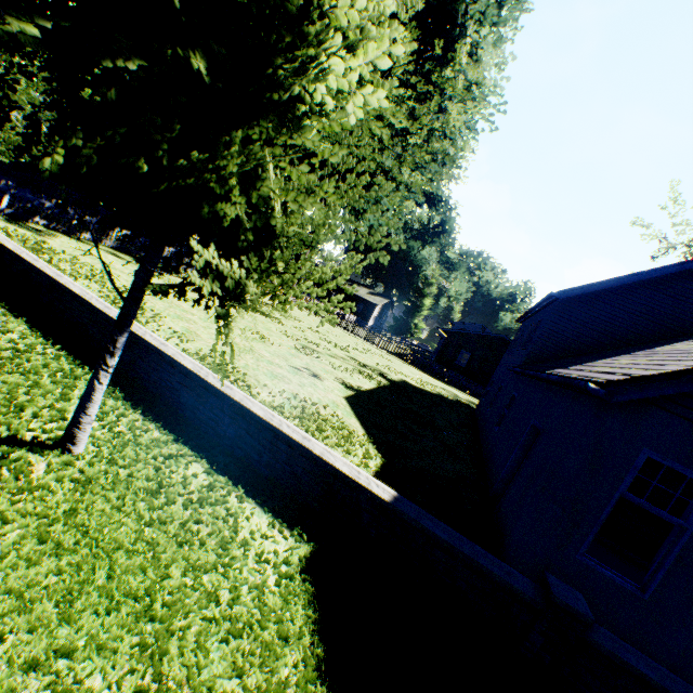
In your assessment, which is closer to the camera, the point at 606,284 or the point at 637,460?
the point at 637,460

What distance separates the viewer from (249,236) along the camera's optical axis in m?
3.59

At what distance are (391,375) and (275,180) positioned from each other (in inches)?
725

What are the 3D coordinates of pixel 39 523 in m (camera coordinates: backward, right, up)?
(-2.98, -2.64, -1.52)

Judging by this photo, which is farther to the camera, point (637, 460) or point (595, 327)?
point (595, 327)

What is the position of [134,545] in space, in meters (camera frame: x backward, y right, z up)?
(-3.16, -1.93, -1.81)

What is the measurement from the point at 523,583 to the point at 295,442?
3295 mm

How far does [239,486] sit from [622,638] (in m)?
6.32

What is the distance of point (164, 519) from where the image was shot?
3578 mm

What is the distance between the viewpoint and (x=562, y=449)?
602 cm

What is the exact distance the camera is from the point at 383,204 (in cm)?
2839

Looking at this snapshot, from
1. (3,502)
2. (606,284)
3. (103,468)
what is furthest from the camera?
(606,284)

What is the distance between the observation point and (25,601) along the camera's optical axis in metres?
2.40

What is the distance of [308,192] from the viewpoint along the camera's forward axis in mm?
4098

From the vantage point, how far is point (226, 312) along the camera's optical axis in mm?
3150

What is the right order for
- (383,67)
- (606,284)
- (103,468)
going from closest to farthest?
(383,67) < (103,468) < (606,284)

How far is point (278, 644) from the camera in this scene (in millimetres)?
2932

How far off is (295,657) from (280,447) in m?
2.53

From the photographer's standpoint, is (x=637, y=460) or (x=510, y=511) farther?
(x=510, y=511)

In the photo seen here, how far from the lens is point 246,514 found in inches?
168

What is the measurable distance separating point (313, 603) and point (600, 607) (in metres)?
5.05

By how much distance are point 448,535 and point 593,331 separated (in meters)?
13.5

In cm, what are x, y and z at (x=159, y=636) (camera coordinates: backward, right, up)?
(-259, -140, -216)
